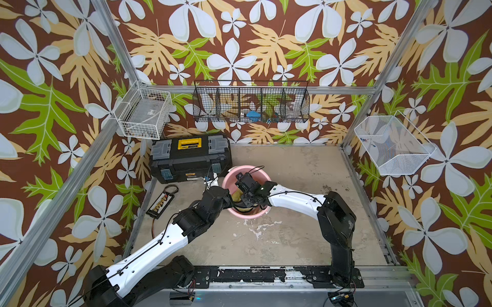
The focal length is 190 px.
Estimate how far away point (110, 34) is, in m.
0.75
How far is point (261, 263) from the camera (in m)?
0.80
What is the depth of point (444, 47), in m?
0.63
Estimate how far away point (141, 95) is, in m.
0.94
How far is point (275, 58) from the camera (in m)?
0.85
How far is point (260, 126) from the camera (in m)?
1.16
